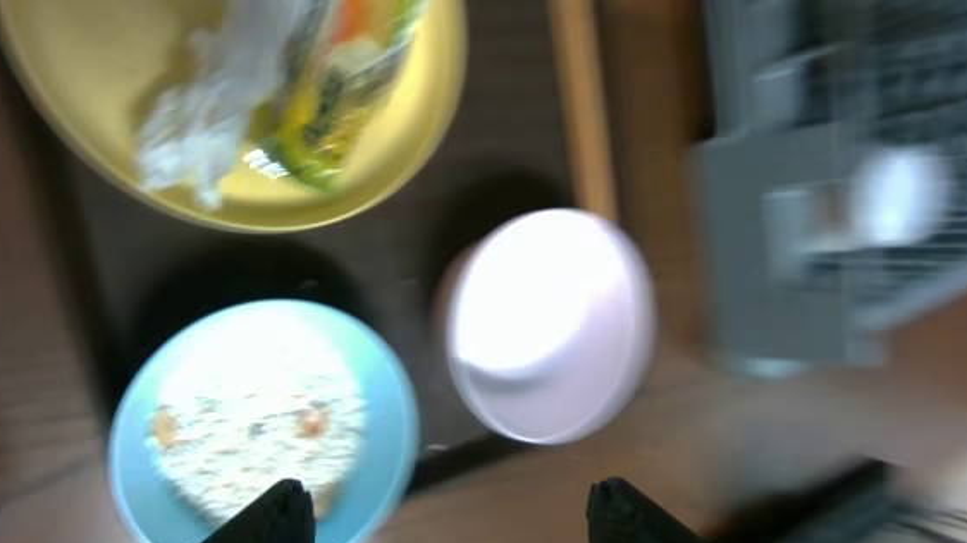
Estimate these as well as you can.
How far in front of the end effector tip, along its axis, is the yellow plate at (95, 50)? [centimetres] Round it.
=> 17cm
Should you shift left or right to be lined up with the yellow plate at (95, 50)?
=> Left
